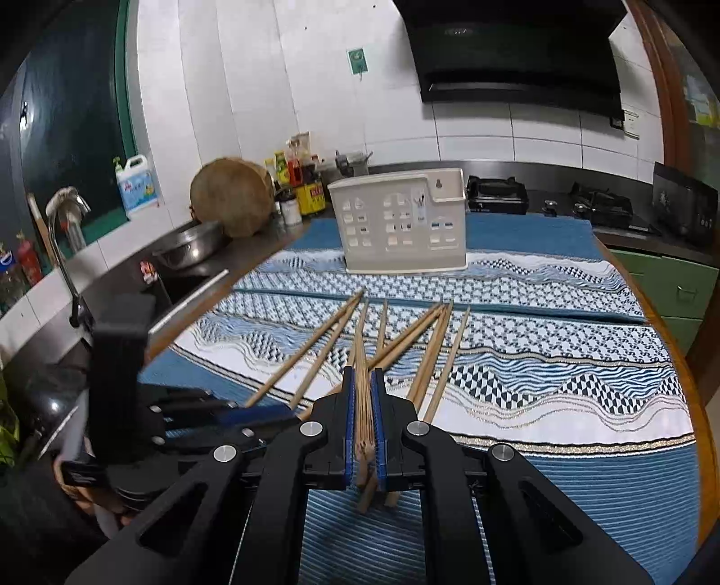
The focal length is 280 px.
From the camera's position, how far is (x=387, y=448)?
0.07 m

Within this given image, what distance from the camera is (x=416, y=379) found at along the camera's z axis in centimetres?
23.7

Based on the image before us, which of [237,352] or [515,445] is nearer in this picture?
[515,445]

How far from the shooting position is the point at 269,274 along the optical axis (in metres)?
0.50

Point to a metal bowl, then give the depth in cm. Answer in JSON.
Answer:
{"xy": [189, 248], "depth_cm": 73.8}

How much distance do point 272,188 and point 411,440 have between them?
0.92 metres

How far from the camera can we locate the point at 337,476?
6.3cm

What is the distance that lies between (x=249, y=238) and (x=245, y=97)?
612 millimetres

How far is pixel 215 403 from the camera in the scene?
0.618 feet

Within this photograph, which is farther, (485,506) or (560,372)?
(560,372)

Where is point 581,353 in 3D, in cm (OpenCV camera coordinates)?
(22.6, 4.8, 21.2)

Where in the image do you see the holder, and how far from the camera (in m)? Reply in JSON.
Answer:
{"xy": [398, 221], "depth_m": 0.371}

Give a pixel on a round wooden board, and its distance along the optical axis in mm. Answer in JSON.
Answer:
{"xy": [230, 198], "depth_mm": 834}

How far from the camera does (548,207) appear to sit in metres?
0.64

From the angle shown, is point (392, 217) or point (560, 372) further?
point (392, 217)

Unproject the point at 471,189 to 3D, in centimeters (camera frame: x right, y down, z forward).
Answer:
(39.2, -40.6, 84.8)

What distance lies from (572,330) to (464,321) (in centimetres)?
13.0

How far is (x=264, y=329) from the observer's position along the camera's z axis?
358 mm

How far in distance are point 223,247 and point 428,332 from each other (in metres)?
0.82

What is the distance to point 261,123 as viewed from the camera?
924 mm
